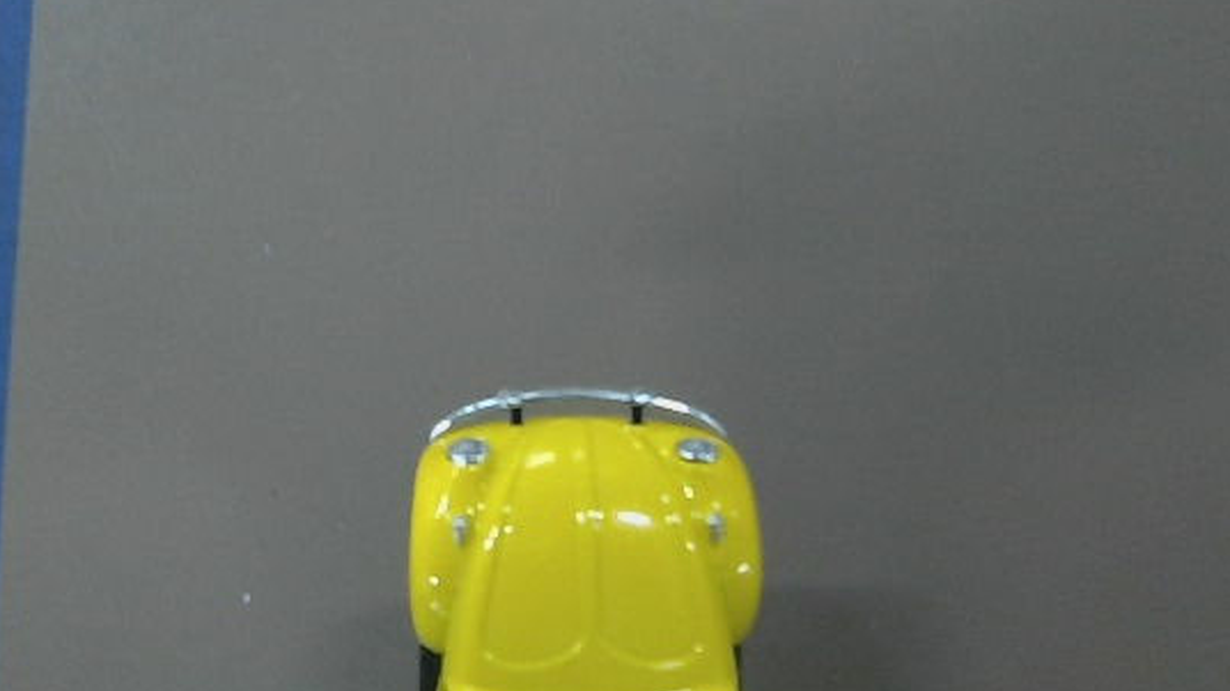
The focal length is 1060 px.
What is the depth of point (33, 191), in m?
0.239
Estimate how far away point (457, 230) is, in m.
0.231
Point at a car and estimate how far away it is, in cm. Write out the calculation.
Pixel: (586, 536)
Endpoints: (411, 600), (758, 600)
Span in the image = 758 - 411 = 347 px
Actual span ≈ 4.6 cm
Depth = focal length · actual span / span in the image = 1060 · 4.6 / 347 = 14.1 cm
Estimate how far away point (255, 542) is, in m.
0.222
